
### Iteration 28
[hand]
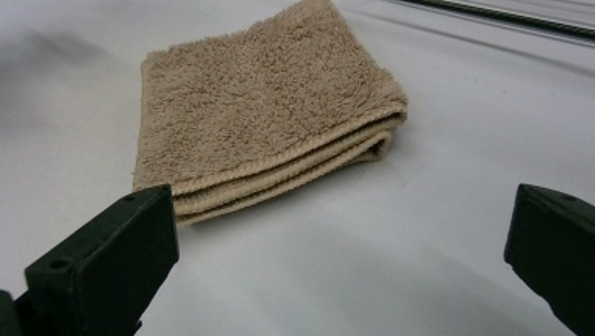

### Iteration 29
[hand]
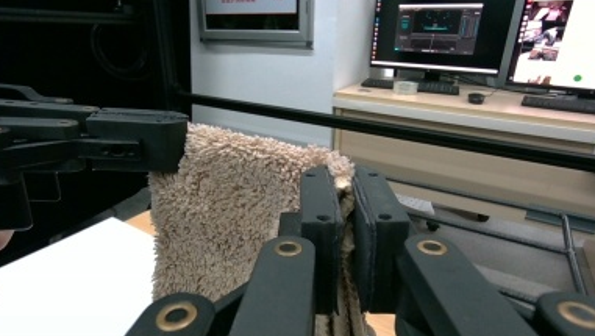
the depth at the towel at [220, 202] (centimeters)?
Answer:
16.0
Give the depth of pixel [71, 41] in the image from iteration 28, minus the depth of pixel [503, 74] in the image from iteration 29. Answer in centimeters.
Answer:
-115.0
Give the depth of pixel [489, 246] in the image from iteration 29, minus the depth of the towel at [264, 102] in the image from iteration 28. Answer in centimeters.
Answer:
148.5
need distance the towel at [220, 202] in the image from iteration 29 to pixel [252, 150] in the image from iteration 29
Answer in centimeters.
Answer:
2.9
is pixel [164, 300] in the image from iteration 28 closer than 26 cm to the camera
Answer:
Yes
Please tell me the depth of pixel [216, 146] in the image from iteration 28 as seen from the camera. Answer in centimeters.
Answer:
16.2
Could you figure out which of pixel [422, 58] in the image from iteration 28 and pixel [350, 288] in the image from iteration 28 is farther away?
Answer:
pixel [422, 58] in the image from iteration 28
